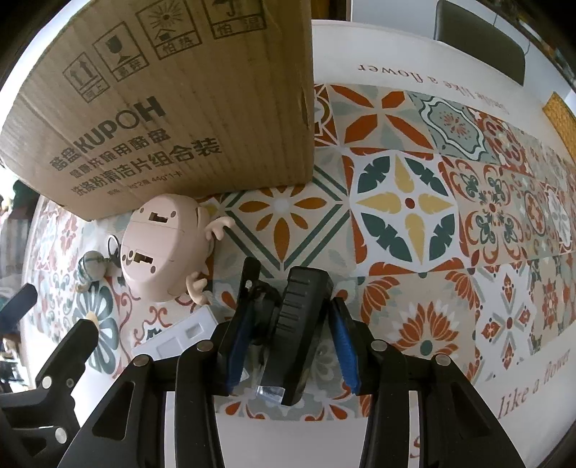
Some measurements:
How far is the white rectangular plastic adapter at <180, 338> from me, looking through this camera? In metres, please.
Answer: 0.112 metres
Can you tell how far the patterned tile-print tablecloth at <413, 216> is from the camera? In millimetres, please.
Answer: 138 millimetres
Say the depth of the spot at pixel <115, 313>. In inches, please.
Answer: 5.4 inches
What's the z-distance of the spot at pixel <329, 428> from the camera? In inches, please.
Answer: 4.1 inches
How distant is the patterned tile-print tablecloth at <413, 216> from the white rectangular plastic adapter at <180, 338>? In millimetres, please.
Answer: 171 millimetres
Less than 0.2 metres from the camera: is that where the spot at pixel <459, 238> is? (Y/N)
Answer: Y
